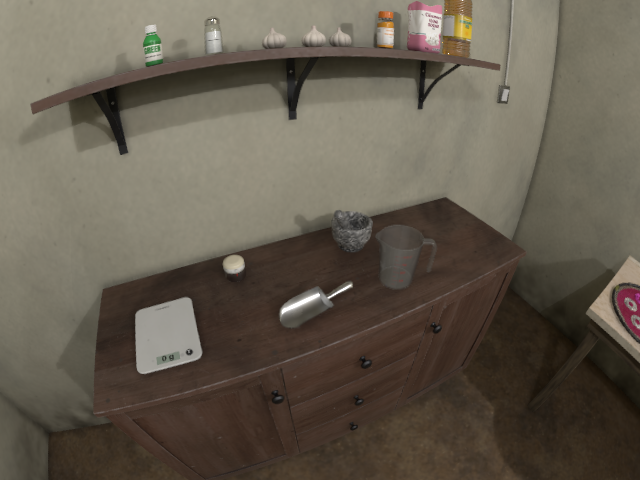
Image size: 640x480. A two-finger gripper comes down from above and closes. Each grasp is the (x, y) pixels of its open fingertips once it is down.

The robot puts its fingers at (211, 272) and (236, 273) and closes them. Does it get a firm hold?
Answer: No

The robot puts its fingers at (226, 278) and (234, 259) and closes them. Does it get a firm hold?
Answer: Yes

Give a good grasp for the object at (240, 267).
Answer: [[221, 271], [248, 265]]

